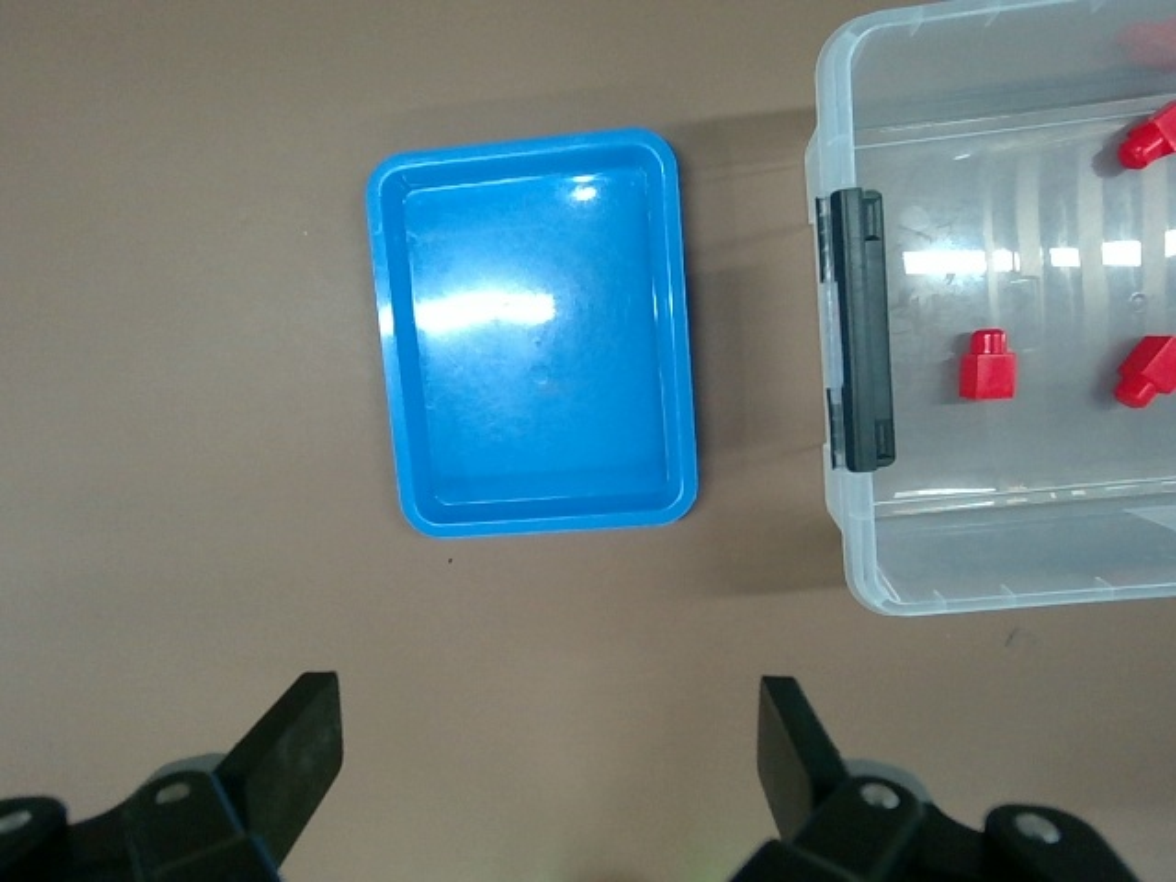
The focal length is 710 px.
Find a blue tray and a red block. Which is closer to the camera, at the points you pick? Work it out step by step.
Blue tray: pixel (535, 331), depth ~ 63.3 cm
Red block: pixel (987, 364), depth ~ 57.5 cm
Comparison: 57.5 < 63.3
Closer: red block
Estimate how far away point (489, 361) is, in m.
0.639
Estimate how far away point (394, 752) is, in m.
0.698
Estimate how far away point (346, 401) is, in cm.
65.3
